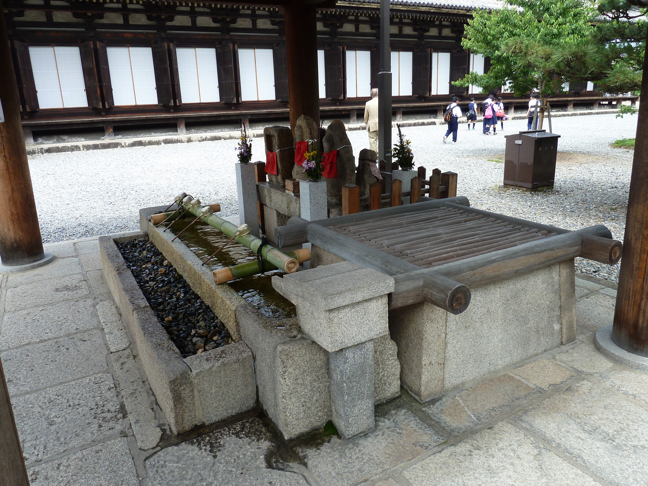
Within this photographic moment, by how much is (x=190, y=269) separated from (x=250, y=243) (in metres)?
0.62

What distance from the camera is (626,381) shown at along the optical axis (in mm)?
2764

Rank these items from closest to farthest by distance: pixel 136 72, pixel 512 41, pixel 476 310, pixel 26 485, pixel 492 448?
pixel 26 485 → pixel 492 448 → pixel 476 310 → pixel 512 41 → pixel 136 72

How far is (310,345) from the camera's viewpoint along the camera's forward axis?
7.83 ft

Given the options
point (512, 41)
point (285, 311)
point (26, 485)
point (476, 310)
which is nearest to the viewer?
point (26, 485)

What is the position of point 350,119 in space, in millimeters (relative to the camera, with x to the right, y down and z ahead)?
(1080, -4985, 19078)

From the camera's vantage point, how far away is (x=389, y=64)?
240 inches

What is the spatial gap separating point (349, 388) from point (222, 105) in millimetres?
15740

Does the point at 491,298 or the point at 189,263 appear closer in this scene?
the point at 491,298

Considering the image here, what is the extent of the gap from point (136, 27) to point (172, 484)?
1578cm

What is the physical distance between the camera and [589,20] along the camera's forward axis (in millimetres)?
8891

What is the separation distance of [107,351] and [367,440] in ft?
6.79

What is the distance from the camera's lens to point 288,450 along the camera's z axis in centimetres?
235

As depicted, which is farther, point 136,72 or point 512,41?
point 136,72

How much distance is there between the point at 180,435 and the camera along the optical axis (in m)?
2.49

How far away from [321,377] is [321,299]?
1.73ft

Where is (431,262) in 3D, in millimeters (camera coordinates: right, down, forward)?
(636, 117, 2801)

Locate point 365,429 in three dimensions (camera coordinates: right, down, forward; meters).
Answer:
(0.21, 0.97, 2.45)

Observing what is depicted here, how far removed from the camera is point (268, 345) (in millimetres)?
2461

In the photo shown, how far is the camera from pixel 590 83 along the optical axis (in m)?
23.6

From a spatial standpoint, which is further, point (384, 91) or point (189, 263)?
point (384, 91)

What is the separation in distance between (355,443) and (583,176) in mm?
8908

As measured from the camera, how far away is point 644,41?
5594mm
